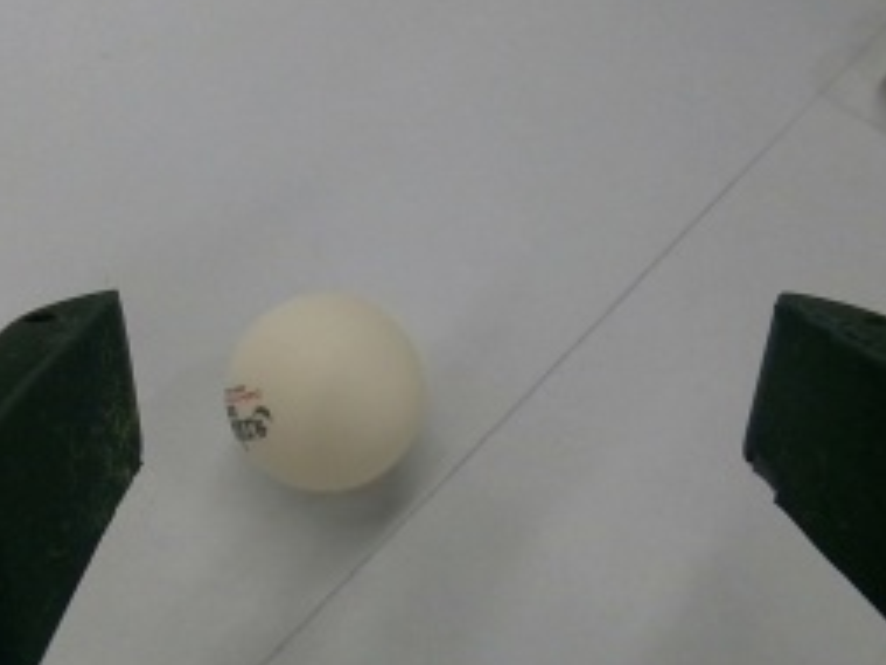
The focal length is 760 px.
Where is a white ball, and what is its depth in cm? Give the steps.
Location: (327, 386)
Edge pixels: (282, 305), (370, 481)
Span in pixels = √((370 - 282)² + (481 - 305)²) = 197 px
Physical span ≈ 3.8 cm
Distance = focal length · physical span / span in pixels = 760 · 3.8 / 197 = 14.7 cm
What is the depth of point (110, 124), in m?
0.210
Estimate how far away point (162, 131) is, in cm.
21.1
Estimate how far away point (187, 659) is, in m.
0.146
